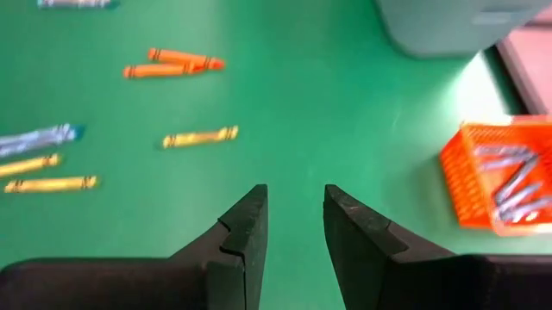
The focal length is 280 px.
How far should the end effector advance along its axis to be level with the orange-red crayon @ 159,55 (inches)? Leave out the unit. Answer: 10.3
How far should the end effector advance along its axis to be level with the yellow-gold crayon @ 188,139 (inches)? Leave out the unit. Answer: 7.6
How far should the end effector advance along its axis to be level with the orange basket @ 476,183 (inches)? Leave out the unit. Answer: 5.8
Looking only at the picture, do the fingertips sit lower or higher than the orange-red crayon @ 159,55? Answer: lower
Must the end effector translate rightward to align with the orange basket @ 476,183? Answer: yes
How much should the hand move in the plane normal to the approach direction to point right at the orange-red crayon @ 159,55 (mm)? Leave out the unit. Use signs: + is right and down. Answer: [-148, -48]
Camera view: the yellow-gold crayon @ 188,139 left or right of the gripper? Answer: left
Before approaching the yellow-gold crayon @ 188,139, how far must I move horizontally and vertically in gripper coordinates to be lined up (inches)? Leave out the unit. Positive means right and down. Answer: [-4.1, 1.5]
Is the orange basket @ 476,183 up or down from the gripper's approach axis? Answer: down
